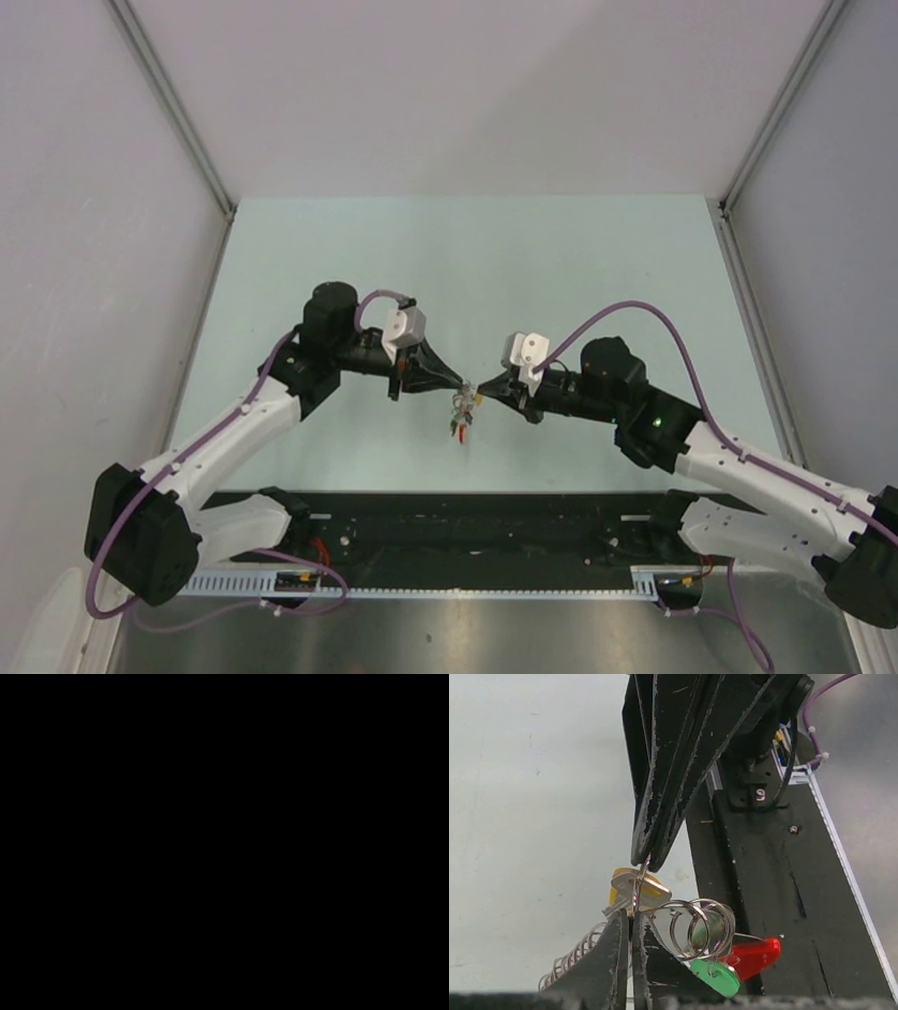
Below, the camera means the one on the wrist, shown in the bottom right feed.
I need to know: is the red key at pixel (757, 956) nearer the camera than point (615, 712) is?
Answer: yes
I need to know: is point (735, 700) nearer the camera than point (463, 716) is?
Answer: yes
I need to know: is point (714, 715) nearer the camera than point (891, 710) is?
Answer: yes
How far away from the viewer does point (750, 890) sit? No need to be exact.
Answer: 42 centimetres.
I'm checking: point (862, 951) further than 17 centimetres from the camera?
Answer: yes
